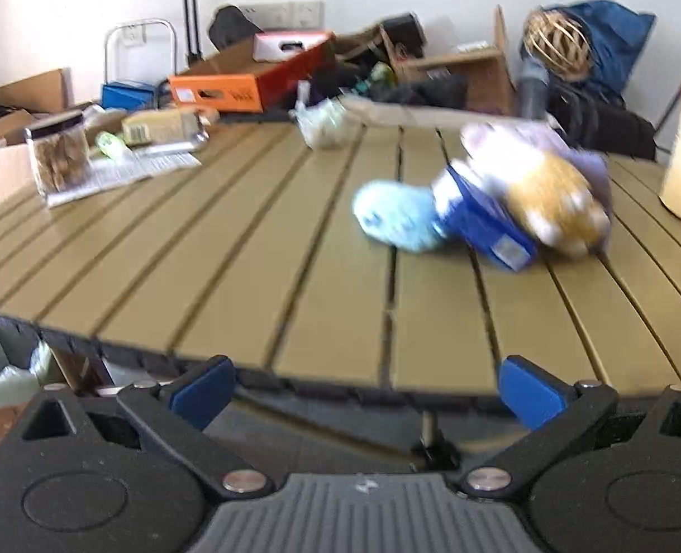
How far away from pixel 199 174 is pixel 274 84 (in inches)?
13.40

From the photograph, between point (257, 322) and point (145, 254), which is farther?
point (145, 254)

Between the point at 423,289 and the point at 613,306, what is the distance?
13.6cm

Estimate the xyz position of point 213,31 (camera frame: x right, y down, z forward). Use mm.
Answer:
(-375, -688, 1003)

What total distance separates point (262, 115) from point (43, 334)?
57.9 centimetres

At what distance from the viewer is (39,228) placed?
0.357 metres

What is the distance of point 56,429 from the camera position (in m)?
0.075

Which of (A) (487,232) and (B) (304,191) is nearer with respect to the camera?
(A) (487,232)

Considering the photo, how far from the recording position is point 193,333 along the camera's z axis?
232mm

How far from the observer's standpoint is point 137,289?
270 millimetres

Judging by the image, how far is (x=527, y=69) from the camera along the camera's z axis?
0.723m

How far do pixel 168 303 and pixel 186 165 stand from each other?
293 mm

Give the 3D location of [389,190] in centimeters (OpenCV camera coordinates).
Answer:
(3.6, -6.3, 30.1)

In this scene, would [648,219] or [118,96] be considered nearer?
[648,219]

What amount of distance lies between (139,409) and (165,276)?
0.719 ft

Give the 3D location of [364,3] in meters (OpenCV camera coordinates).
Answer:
(0.056, -0.763, 0.990)

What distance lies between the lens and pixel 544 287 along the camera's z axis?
265 mm

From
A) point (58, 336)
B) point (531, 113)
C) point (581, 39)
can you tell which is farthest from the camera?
point (581, 39)

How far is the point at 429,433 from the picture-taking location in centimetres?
37.3

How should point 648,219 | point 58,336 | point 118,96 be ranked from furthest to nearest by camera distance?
point 118,96 > point 648,219 > point 58,336

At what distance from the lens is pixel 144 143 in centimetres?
59.2

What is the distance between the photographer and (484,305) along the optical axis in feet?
0.826

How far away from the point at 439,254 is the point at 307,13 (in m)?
1.047
